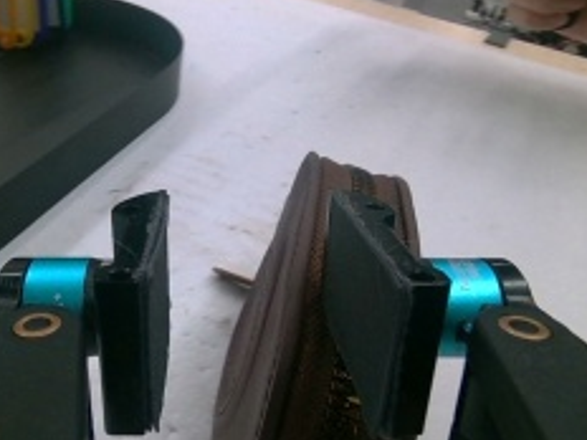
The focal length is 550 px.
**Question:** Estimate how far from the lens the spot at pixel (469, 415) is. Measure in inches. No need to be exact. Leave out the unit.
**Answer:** 3

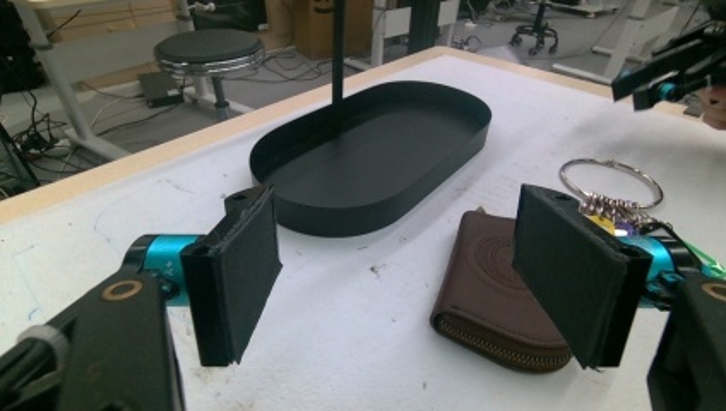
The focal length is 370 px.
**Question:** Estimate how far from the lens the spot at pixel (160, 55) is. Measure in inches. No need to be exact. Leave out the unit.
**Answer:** 41

